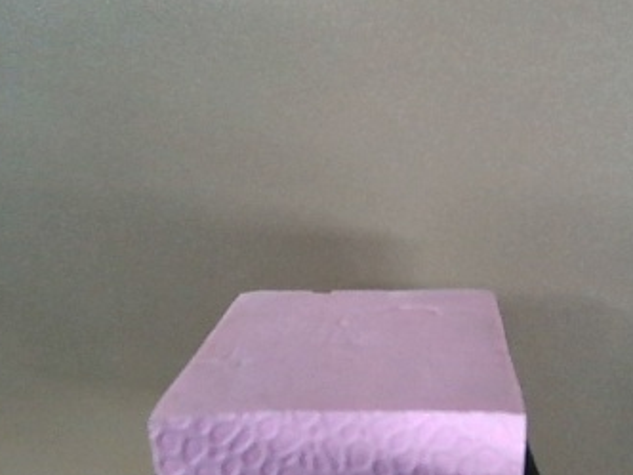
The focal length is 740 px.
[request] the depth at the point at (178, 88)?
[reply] Around 23.2 cm.
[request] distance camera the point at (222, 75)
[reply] Around 22.8 cm.
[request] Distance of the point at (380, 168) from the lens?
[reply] Around 22.5 cm.
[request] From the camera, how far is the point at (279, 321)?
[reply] Around 15.6 cm.
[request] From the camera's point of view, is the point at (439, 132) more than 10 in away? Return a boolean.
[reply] False
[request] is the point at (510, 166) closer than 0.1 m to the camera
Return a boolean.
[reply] False
